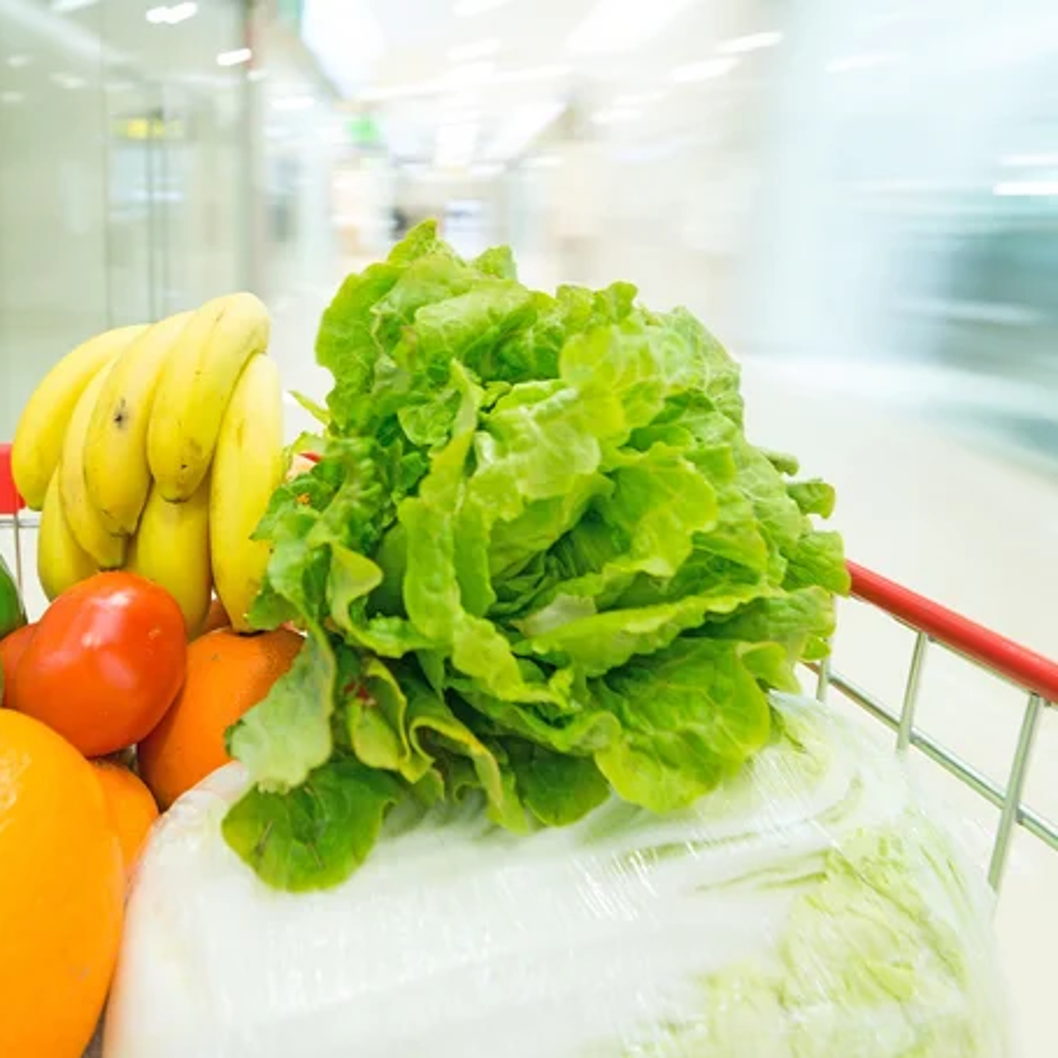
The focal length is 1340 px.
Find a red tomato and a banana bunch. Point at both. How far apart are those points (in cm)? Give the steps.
Red tomato: pixel (103, 663), depth ≈ 53.5 cm
Banana bunch: pixel (159, 456), depth ≈ 59.5 cm
Difference in the image plane ≈ 8.7 cm
Depth difference = 59.5 - 53.5 = 6.0 cm
Straight-line distance = √(difference in the image plane² + depth difference²) = √(8.7² + 6.0²) = 10.6 cm
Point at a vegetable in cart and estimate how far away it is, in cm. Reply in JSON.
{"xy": [519, 568], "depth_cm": 47.8}
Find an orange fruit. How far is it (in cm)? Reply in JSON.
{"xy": [212, 708], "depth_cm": 56.6}
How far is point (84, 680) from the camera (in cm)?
53.7
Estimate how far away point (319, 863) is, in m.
0.46
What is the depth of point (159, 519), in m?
0.63
